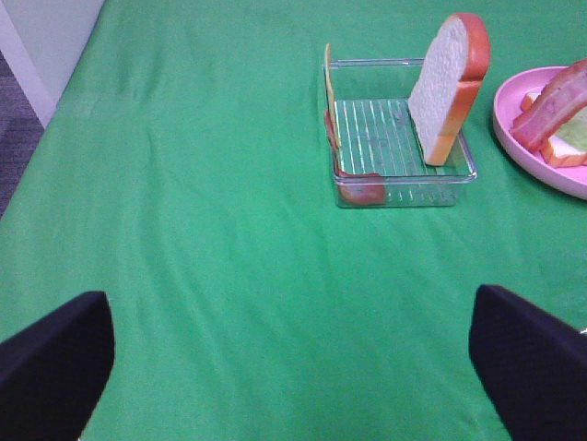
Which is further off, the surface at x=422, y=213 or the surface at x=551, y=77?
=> I think the surface at x=551, y=77.
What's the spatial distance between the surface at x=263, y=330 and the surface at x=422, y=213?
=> Best guess: 7.8 in.
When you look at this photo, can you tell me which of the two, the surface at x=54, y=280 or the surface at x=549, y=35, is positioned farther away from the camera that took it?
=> The surface at x=549, y=35 is deeper.
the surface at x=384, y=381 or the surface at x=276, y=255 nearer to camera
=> Should be the surface at x=384, y=381.
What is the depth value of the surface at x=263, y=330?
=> Depth: 15.0 in.
